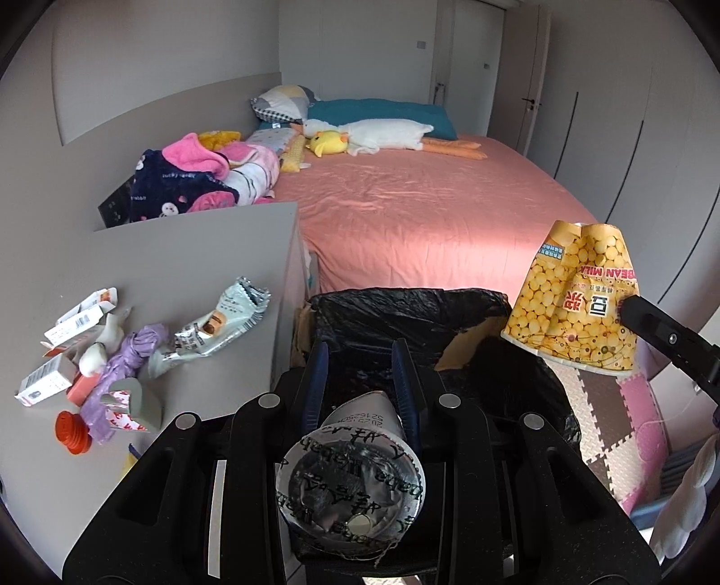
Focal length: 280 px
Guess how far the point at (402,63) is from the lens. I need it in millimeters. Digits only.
2156
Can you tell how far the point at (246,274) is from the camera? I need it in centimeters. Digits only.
30.6
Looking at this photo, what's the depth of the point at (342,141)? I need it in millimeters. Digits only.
1326
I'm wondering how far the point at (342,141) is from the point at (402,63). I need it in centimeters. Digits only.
181.2
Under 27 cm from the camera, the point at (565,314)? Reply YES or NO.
YES
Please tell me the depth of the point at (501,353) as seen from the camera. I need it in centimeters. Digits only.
41.3
